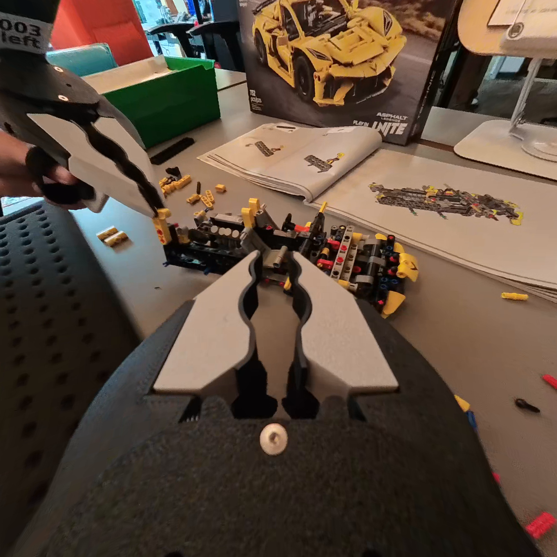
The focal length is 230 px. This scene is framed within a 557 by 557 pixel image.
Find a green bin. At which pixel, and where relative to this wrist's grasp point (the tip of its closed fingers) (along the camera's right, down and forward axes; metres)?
(168, 96), offset (-0.215, -0.344, 0.308)

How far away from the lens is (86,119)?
0.205m

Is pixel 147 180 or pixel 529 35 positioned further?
pixel 529 35

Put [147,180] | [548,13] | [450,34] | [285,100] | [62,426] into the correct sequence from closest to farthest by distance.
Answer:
[62,426]
[147,180]
[548,13]
[450,34]
[285,100]

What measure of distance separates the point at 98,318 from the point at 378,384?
23.6cm

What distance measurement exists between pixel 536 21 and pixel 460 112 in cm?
24.2

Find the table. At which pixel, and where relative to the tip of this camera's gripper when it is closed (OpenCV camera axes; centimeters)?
(452, 346), offset (13.6, 6.8, 3.0)

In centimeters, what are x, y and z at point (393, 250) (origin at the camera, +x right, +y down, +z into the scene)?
(11.0, -2.7, 22.3)

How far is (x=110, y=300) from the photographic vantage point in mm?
227

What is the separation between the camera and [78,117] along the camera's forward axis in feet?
0.657

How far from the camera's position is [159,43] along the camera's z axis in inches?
132.98

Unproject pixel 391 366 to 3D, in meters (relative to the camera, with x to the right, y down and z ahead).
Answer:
(0.033, 0.026, 0.069)

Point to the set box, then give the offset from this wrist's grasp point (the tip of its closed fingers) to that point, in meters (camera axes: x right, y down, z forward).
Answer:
[346, 66], offset (0.112, -0.329, 0.227)

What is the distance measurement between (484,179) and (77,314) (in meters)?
0.495

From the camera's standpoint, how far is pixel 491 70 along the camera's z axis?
2540mm

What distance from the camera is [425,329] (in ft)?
0.633

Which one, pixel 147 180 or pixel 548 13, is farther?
pixel 548 13

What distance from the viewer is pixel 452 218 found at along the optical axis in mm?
269

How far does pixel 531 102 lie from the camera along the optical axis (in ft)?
6.701

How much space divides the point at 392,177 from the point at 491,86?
340.2 cm
